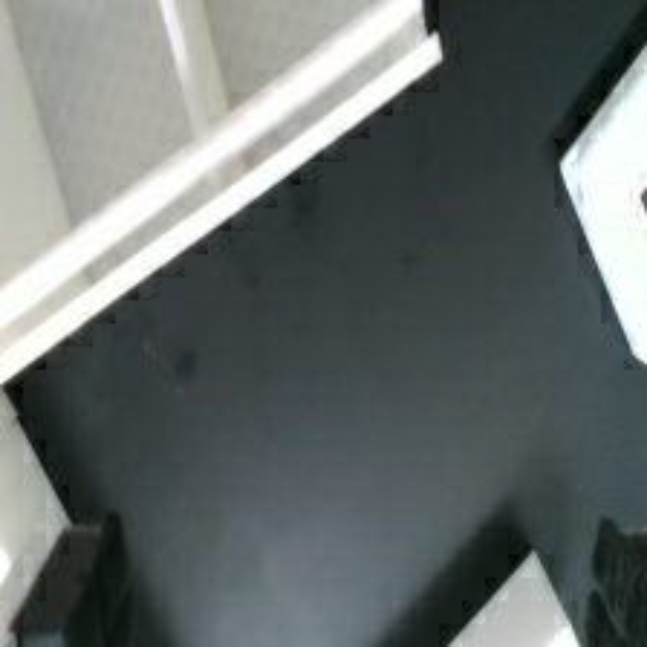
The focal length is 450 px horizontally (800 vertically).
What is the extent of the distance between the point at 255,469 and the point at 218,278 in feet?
0.15

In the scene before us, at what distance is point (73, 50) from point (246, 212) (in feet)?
0.23

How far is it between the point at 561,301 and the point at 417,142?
0.219ft

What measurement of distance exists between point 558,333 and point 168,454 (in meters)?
0.16

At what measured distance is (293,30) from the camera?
164 mm

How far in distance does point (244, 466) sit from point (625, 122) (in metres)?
0.16

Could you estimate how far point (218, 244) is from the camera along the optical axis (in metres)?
0.17

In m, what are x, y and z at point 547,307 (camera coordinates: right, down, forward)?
(0.085, -0.002, 0.178)

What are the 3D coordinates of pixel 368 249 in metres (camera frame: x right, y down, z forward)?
(0.015, -0.015, 0.175)

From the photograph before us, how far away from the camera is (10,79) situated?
0.16 metres

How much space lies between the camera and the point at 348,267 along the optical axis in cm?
17.6

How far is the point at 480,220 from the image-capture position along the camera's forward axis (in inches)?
6.85

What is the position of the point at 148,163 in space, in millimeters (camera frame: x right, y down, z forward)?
(-66, -32, 170)

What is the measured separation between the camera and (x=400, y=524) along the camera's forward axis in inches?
7.43

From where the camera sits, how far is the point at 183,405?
0.18 m

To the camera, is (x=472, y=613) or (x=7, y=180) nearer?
(x=7, y=180)

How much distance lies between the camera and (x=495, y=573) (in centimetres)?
19.2

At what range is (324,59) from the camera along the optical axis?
0.373ft

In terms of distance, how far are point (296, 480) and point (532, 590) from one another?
99mm
